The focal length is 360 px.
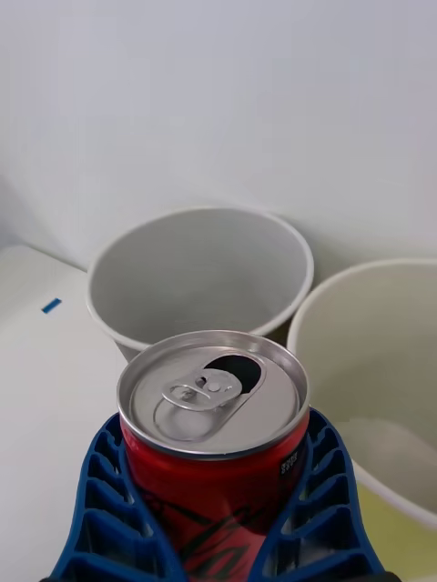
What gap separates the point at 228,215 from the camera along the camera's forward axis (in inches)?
15.70

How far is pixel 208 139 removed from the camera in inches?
14.54

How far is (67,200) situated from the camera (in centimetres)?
59.9

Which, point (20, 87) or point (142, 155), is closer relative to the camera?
point (142, 155)

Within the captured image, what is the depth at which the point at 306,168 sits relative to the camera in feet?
1.08

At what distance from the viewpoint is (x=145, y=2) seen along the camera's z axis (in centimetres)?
31.8

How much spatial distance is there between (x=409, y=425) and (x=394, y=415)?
0.02 metres

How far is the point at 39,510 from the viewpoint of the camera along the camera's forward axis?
39.2cm

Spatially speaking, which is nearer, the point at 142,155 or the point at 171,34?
the point at 171,34

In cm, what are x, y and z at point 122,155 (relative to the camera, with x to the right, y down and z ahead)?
(-11.8, -17.7, 45.7)

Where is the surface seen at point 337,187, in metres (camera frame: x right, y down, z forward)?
(0.111, -0.096, 0.322)

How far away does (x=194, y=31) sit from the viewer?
310 mm

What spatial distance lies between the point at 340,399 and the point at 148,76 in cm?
38.6

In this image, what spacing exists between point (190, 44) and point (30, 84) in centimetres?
27.8

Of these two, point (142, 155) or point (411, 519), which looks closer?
point (411, 519)

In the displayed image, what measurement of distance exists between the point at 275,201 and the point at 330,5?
164mm

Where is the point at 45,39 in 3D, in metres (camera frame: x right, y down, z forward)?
(-0.196, -0.296, 0.410)

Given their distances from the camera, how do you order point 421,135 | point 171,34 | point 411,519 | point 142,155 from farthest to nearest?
point 142,155 > point 171,34 > point 421,135 > point 411,519

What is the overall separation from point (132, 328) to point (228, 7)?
1.012ft

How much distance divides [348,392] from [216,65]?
1.105ft

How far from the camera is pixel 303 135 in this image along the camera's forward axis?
1.023ft

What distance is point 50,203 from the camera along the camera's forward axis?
25.22 inches

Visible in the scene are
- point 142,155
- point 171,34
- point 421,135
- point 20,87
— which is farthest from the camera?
point 20,87
